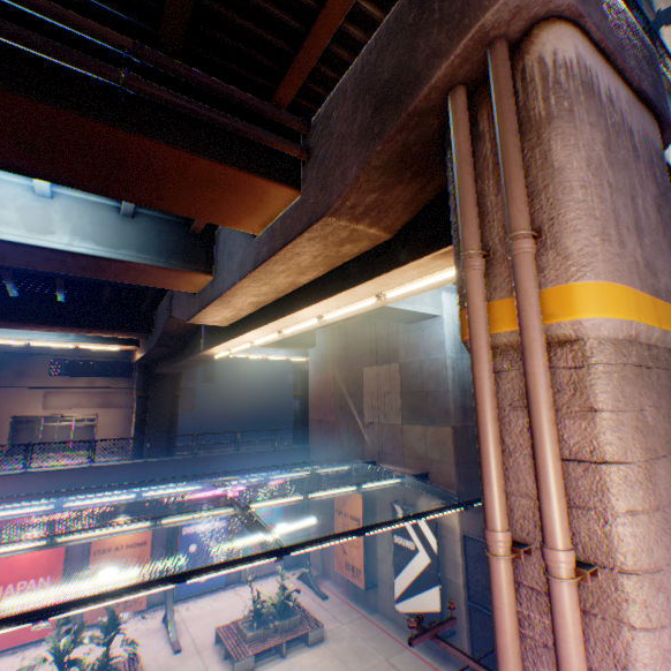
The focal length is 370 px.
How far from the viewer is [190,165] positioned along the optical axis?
585cm

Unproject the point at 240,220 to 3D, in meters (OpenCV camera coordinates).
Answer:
(-1.99, -2.41, 7.68)

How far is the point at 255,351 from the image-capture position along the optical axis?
1144 inches

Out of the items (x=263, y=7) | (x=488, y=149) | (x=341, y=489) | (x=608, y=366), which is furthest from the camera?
(x=341, y=489)

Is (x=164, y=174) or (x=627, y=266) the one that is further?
(x=164, y=174)

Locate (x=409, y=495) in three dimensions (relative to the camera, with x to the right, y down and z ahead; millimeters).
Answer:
(3490, 7442, 17442)

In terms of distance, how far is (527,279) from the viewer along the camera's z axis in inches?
130

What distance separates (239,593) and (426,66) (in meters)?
24.4

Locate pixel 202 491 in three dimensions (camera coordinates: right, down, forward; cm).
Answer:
(-530, 621, 1495)

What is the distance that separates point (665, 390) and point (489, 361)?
5.85 ft

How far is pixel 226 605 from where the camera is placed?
1927 centimetres

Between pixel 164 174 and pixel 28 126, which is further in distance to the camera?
pixel 164 174

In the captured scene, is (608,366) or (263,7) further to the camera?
(263,7)

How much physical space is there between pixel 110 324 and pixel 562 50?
68.7 ft

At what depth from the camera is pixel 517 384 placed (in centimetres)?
366

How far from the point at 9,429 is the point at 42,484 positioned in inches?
831

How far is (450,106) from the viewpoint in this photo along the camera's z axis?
13.8 feet

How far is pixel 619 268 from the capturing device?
3328mm

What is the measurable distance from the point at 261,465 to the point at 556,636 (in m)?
22.0

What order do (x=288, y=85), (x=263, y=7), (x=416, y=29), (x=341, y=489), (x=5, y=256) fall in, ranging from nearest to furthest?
(x=416, y=29), (x=263, y=7), (x=288, y=85), (x=5, y=256), (x=341, y=489)

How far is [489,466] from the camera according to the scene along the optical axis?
346 cm

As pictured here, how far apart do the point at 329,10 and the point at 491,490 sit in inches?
242

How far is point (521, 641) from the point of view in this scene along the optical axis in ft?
11.3
